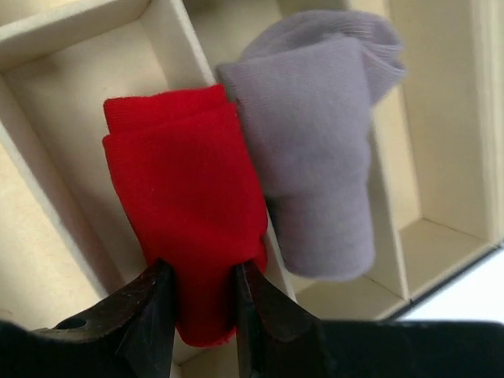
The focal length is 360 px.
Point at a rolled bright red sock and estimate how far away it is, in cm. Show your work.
Location: (185, 185)
Endpoints: (134, 231), (261, 190)
Span in pixels = √((261 - 134)² + (231 - 190)²) = 133 px
Real span ≈ 4.4 cm
Distance = focal length × real span / span in pixels = 360 × 4.4 / 133 = 11.9 cm
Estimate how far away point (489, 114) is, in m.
0.158
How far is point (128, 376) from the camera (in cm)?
6.8
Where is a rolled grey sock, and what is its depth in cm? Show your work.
Location: (321, 167)
Endpoints: (293, 15), (373, 241)
Span in pixels = √((373 - 293)² + (241 - 15)²) = 240 px
Real span ≈ 8.5 cm
Distance = focal length × real span / span in pixels = 360 × 8.5 / 240 = 12.8 cm
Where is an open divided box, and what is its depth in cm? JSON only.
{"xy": [56, 30], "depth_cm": 10.2}
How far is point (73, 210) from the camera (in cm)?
13.4
